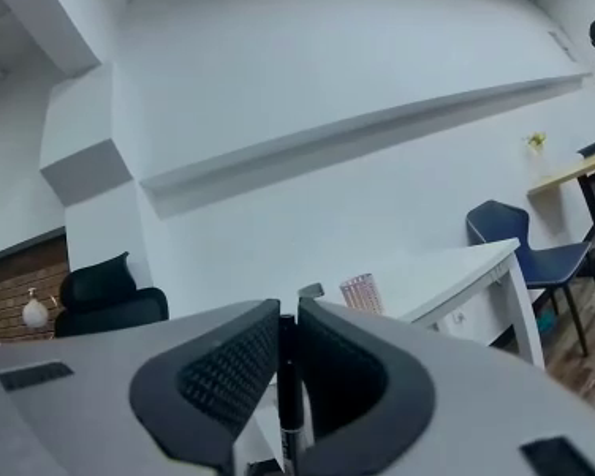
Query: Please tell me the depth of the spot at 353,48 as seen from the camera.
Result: 1147 millimetres.
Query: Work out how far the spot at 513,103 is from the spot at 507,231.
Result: 1368 millimetres.
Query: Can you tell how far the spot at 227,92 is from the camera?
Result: 1033 millimetres.
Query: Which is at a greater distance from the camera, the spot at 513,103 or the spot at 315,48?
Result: The spot at 513,103.
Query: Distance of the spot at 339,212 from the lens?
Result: 1176 millimetres.
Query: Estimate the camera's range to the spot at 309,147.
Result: 1208 millimetres.
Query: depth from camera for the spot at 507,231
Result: 1106 millimetres.
